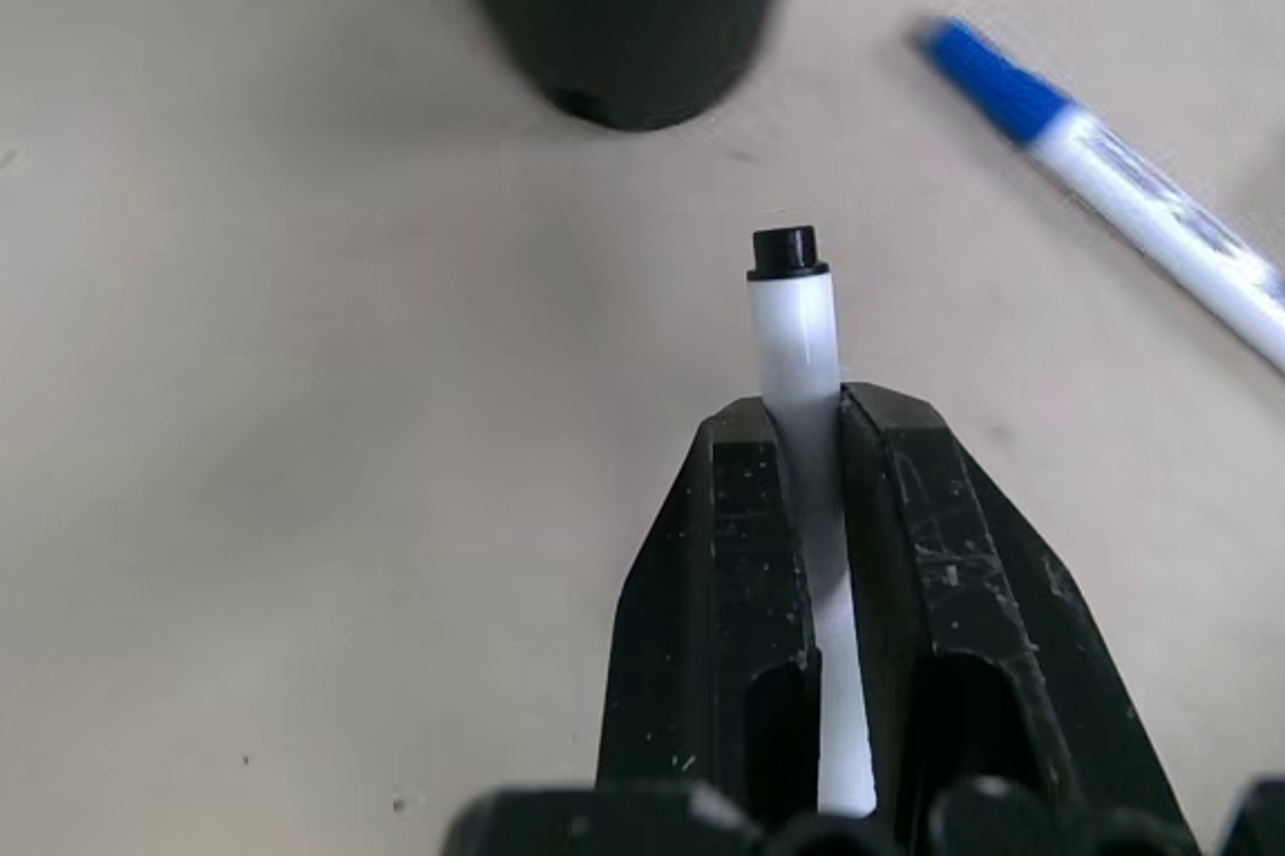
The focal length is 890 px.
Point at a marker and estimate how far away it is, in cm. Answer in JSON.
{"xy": [1051, 128], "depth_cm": 15.3}
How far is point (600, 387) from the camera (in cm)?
15.0
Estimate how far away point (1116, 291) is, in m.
0.160
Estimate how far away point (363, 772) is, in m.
0.140
